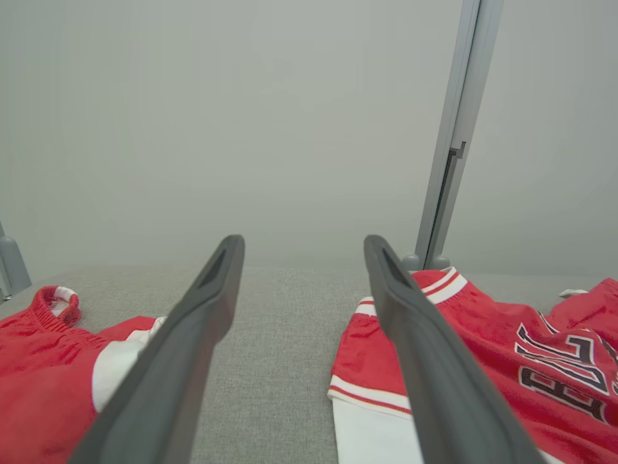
Along the viewing direction, how far away is pixel (577, 205), in cm? Roughly is fine. Format: JSON -> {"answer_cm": 66}
In this image, is pixel (458, 224) over 40 centimetres away from the camera? Format: JSON -> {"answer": true}
I want to know how far pixel (537, 61) is from the camera. Measure in cm. Roughly is fine. Format: JSON -> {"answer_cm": 55}
what depth is pixel (327, 153) at
Measure in cm. Roughly is fine. Format: JSON -> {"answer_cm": 63}
how far is it pixel (537, 61) to pixel (327, 153)
Measure in cm. Roughly is fine. Format: JSON -> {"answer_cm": 42}
Which one is farther, camera-wise: pixel (280, 108) or pixel (457, 238)? Format: JSON -> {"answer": "pixel (457, 238)"}
